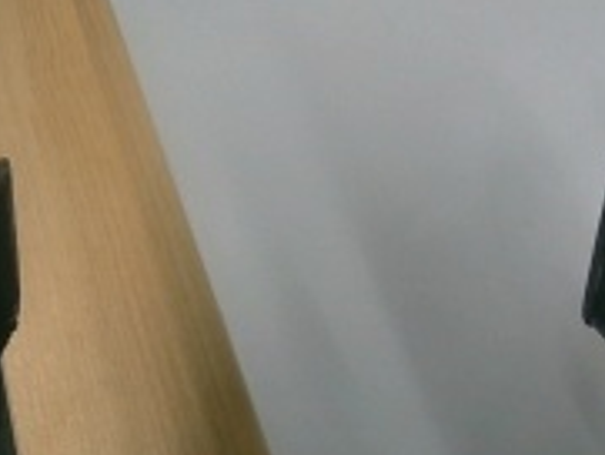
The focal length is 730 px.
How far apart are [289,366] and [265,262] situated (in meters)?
0.025

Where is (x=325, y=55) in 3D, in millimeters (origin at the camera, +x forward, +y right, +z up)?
(198, 6, 47)

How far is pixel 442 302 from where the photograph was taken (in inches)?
6.59

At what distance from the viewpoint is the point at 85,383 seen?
0.171m

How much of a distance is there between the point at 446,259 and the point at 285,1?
88 mm

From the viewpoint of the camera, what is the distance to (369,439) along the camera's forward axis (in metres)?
0.154

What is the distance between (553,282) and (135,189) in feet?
0.346

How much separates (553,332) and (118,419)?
0.099 metres

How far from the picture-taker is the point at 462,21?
20.5 centimetres

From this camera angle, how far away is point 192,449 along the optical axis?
16.7 centimetres

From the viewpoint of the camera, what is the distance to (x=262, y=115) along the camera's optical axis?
189 millimetres

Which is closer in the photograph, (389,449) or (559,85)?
(389,449)

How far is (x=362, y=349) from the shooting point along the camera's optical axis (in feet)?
0.531

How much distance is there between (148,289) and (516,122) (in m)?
0.102

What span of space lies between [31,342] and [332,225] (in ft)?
0.256

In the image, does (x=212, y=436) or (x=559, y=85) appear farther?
(x=559, y=85)

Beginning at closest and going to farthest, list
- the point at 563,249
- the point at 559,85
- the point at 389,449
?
the point at 389,449 → the point at 563,249 → the point at 559,85

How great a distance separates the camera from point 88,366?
172 millimetres

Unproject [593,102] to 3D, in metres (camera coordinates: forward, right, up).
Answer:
(0.194, 0.075, 0.033)

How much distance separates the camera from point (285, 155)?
7.22 inches

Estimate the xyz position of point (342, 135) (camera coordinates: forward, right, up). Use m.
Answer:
(0.187, 0.010, 0.024)

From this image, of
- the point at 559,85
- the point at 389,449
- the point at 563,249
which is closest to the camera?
the point at 389,449

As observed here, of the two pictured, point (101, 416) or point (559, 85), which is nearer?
point (101, 416)
